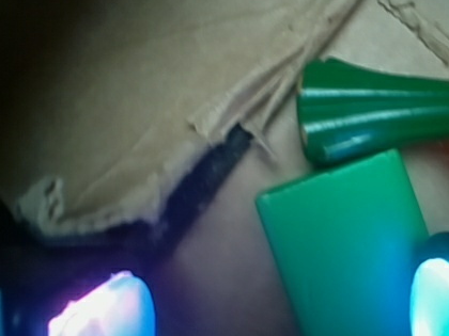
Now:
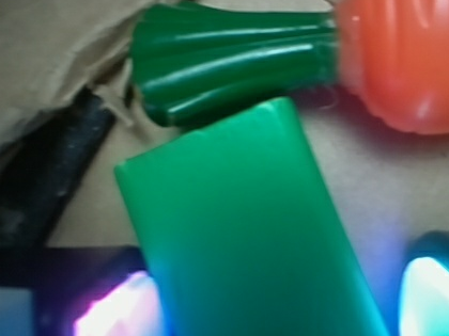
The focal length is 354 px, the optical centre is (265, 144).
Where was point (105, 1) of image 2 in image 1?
[242, 40]
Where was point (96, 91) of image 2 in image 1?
[245, 126]
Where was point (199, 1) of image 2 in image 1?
[328, 47]
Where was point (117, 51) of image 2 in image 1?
[263, 93]
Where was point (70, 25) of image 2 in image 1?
[209, 58]
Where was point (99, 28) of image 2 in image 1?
[254, 72]
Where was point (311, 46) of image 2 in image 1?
out of view
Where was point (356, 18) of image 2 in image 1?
out of view
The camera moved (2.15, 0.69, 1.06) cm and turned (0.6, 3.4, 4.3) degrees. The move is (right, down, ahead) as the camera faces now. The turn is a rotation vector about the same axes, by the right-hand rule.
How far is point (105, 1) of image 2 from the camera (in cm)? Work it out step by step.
In image 1: (242, 40)
Lens distortion: too large to triangulate
Depth ~ 7.3 cm
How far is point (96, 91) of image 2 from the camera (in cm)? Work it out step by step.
In image 1: (245, 126)
Lens distortion: small
Without the rotation = (245, 126) rotated by (-0.6, -3.4, -4.3) degrees = (223, 132)
Disparity in x = 223 - 96 = 127 px
Pixels from centre = 223 - 265 = -42 px
Depth = (focal length * move right - pixels from centre * move ahead) / disparity = (354 * 2.15 - (-42) * 1.06) / 127 = (761.1 - (-44.52)) / 127 = 805.62 / 127 = 6.3 cm
